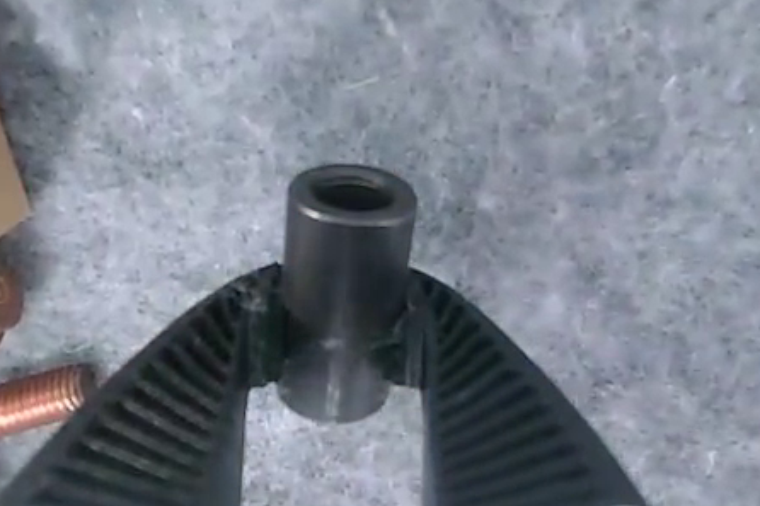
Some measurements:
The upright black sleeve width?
roughly 0.7 inches
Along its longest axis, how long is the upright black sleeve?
roughly 1.5 inches
